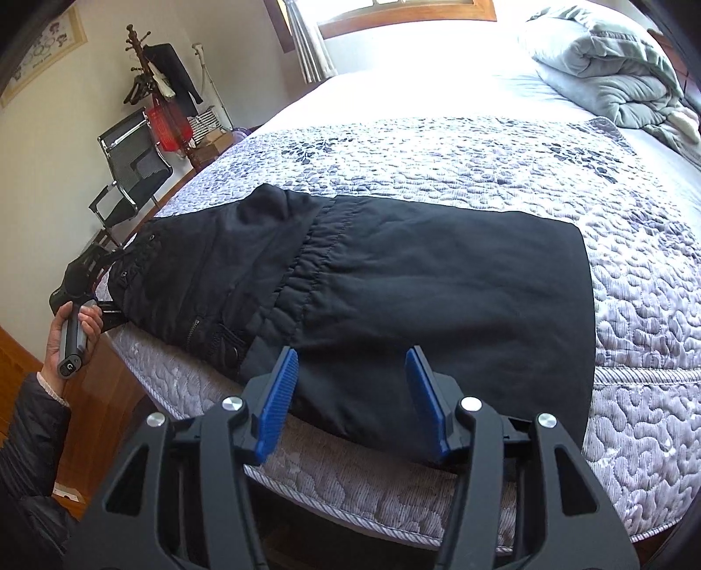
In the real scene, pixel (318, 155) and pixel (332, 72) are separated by 176.0 centimetres, point to point.
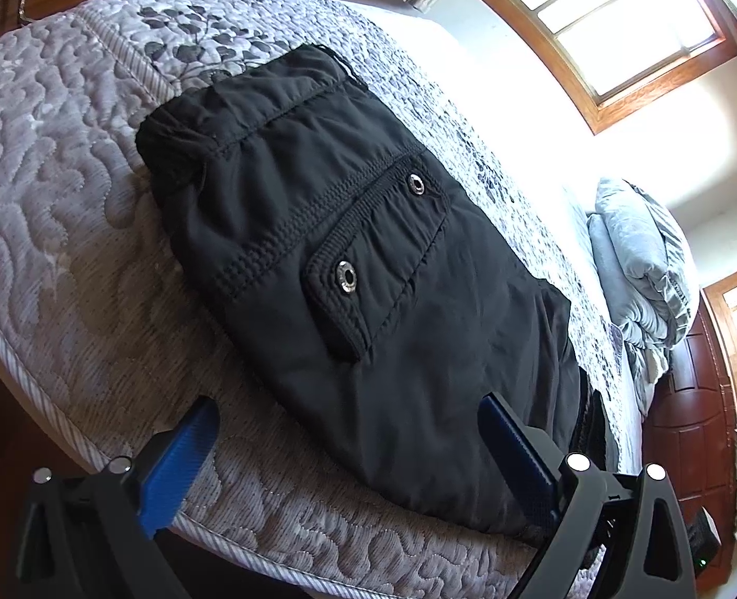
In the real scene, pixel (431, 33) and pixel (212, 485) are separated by 136.8 centimetres, point to point.
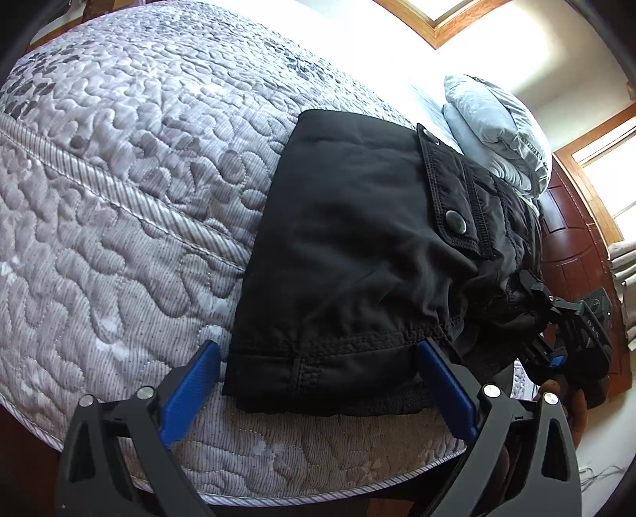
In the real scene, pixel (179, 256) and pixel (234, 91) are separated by 19.9 centimetres, point to point.
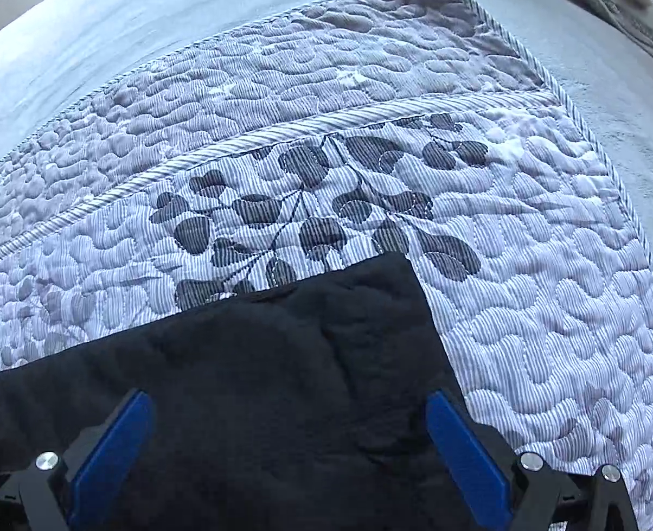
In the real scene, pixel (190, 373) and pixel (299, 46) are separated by 23.6 centimetres, point to point.
